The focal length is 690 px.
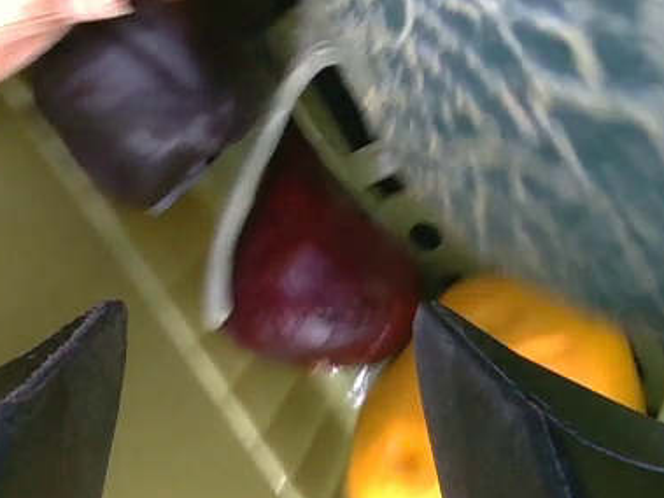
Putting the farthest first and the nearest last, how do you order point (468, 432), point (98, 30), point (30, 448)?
point (98, 30)
point (468, 432)
point (30, 448)

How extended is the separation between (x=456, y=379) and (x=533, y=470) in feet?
0.114

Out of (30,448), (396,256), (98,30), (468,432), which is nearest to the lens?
(30,448)

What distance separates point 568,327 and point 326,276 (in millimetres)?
54

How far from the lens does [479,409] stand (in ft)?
0.352

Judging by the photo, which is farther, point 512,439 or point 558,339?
point 558,339

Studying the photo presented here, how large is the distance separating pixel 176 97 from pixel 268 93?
2.6 cm

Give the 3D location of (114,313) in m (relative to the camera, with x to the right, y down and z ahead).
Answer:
(-0.044, 0.013, 0.137)

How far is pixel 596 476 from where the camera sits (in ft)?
0.227

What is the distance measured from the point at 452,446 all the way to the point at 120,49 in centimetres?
10.8

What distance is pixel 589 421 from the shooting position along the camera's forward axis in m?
0.086

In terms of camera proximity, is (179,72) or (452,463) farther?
(179,72)

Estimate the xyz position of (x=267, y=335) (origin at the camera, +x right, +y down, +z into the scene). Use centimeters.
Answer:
(-1.6, 2.1, 16.5)

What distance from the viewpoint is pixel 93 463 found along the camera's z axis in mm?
121

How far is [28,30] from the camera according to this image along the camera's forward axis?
13.3 cm

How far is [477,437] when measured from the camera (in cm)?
10.7

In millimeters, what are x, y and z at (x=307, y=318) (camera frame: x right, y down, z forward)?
(-6, 16, 162)

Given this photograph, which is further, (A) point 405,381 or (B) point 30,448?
(A) point 405,381

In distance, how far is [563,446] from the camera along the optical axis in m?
0.079

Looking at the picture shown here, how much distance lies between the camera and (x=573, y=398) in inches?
3.74

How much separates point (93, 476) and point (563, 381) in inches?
3.21

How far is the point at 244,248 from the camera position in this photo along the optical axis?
6.49 inches

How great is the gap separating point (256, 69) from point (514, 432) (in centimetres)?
11.2
